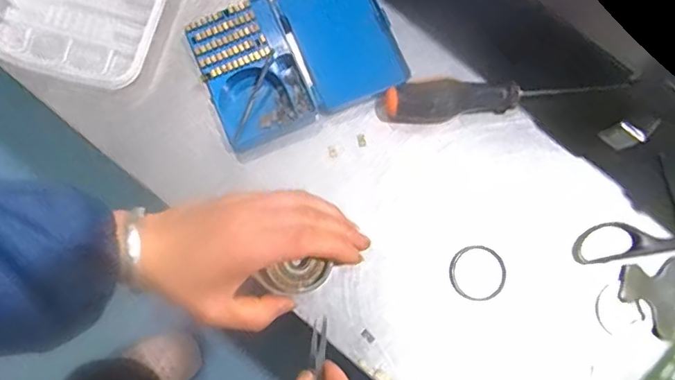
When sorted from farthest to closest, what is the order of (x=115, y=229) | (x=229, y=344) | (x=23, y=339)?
(x=229, y=344) → (x=115, y=229) → (x=23, y=339)

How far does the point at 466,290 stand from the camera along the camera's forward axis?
0.394 metres

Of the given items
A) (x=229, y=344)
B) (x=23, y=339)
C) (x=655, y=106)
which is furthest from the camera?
(x=229, y=344)

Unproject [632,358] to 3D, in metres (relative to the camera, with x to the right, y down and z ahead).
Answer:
(0.215, 0.123, 0.390)

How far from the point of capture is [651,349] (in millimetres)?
391

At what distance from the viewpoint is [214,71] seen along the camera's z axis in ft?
1.301

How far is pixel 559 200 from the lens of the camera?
41.0 cm

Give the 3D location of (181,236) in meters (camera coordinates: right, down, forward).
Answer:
(-0.105, 0.031, 0.359)

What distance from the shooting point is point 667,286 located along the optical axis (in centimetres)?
39.8

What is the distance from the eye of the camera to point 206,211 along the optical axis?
14.61 inches

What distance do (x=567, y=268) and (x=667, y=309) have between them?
0.249 ft

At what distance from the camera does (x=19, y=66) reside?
41.3 centimetres

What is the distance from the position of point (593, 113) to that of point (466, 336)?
0.194 m

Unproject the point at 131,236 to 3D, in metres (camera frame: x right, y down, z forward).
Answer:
(-0.136, 0.030, 0.351)

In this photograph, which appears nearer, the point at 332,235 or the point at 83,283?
the point at 83,283

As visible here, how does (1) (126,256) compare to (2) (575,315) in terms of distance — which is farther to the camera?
(2) (575,315)

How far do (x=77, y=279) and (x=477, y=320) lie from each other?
270mm

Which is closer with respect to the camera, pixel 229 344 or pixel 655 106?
pixel 655 106

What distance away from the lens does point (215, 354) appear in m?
1.066

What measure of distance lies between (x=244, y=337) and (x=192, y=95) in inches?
29.93

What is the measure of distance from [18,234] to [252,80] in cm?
18.8

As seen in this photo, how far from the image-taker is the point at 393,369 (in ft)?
1.261
